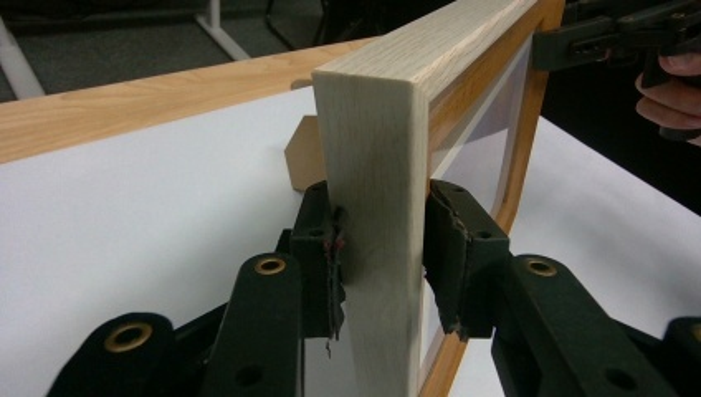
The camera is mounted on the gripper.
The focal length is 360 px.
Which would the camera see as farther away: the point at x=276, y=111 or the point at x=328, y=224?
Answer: the point at x=276, y=111
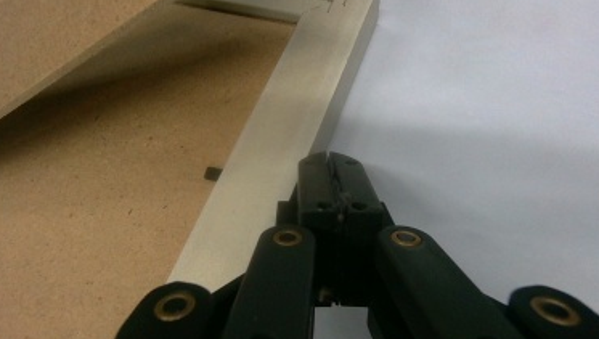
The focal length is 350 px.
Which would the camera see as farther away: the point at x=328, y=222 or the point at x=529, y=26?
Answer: the point at x=529, y=26
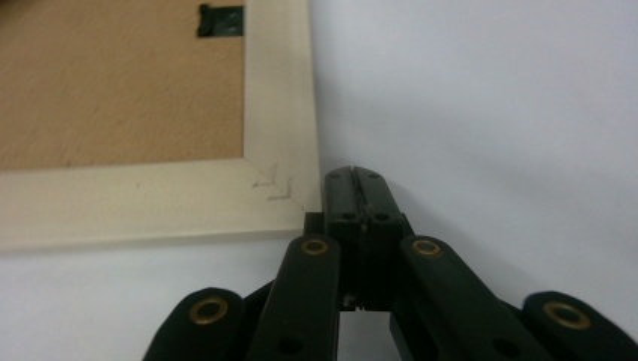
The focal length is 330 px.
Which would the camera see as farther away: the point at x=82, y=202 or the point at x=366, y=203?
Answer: the point at x=82, y=202
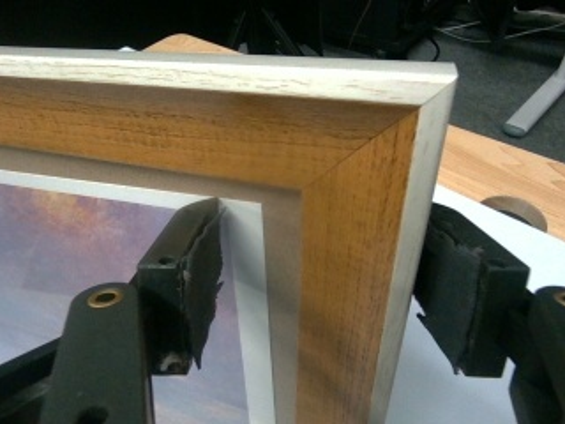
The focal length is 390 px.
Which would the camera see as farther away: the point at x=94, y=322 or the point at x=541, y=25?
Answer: the point at x=541, y=25
